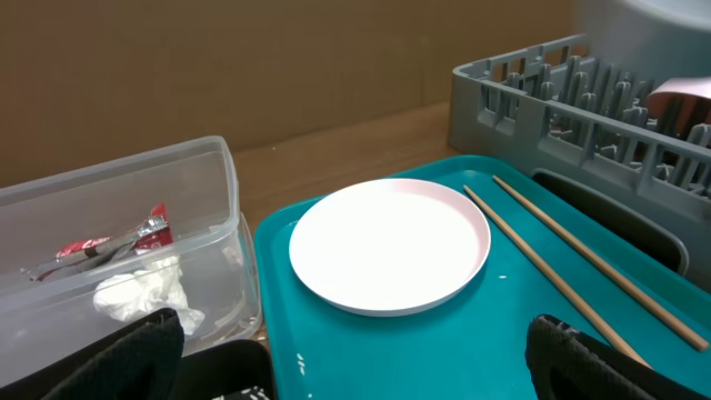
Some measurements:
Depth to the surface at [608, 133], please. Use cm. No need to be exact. Approximately 32 cm.
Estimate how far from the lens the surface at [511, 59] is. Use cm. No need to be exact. The depth is 51 cm.
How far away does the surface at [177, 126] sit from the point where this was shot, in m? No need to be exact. Roughly 0.55 m.
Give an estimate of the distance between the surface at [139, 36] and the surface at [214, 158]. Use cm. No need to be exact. ~25 cm
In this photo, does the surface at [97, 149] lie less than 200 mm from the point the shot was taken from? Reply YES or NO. NO
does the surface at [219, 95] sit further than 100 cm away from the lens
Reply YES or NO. NO
